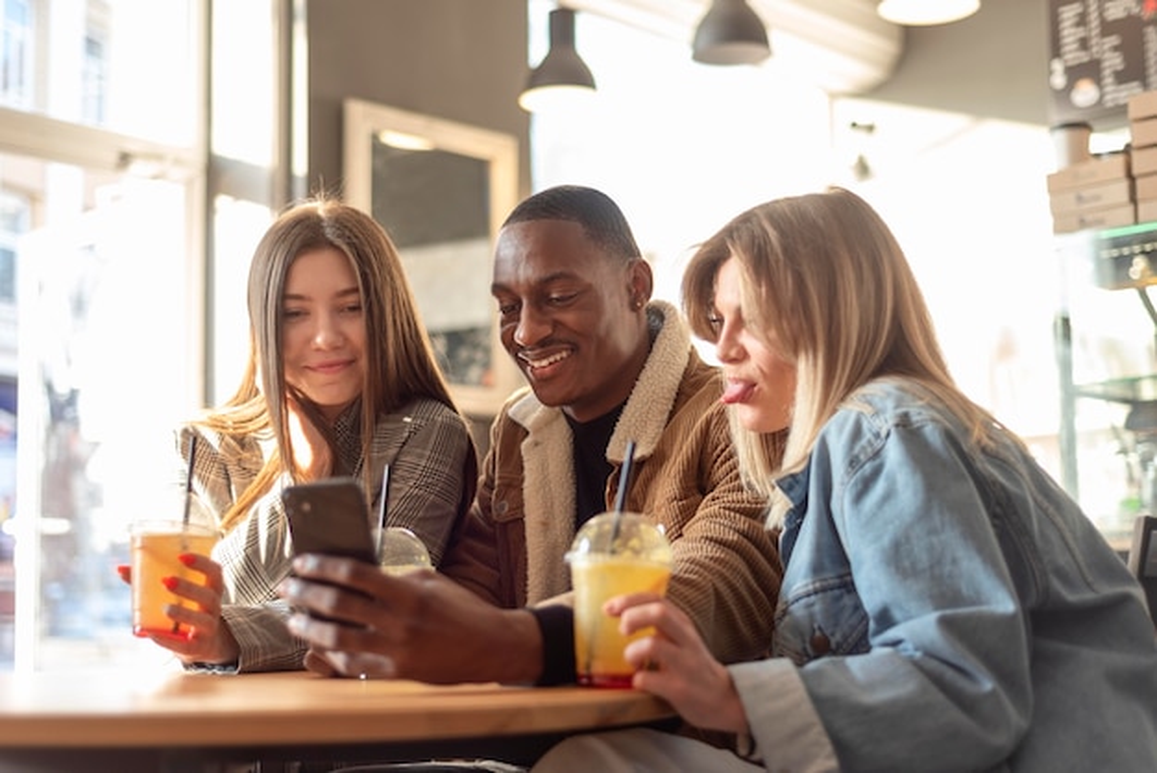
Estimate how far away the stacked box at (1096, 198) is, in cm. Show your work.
Endpoints: (1048, 199), (1133, 187)
Physical size ≈ 23.2 cm
Apparent size = √((1133 - 1048)² + (199 - 187)²) = 86 px
Focal length ≈ 1560 px
Depth = focal length · physical size / apparent size = 1560 · 23.2 / 86 = 420.8 cm
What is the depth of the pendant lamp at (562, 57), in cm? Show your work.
Endpoints: (571, 8), (534, 113)
Physical size ≈ 38.5 cm
Apparent size = √((571 - 534)² + (113 - 8)²) = 111 px
Depth = focal length · physical size / apparent size = 1560 · 38.5 / 111 = 541.1 cm
